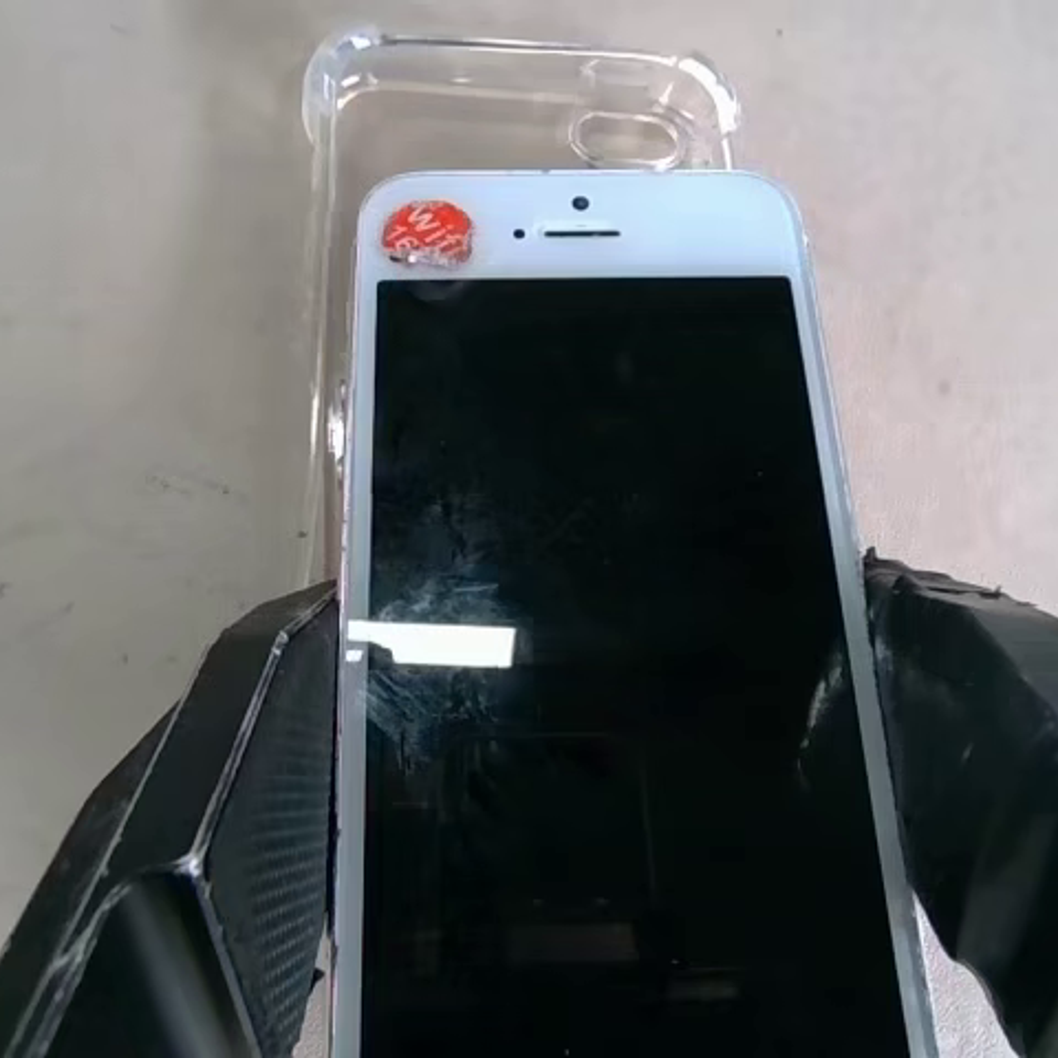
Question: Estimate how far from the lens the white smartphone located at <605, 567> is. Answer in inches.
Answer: 3.7

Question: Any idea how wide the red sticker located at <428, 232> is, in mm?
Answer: 10

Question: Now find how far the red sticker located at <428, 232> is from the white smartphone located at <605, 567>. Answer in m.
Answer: 0.046

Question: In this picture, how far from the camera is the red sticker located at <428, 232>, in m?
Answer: 0.104

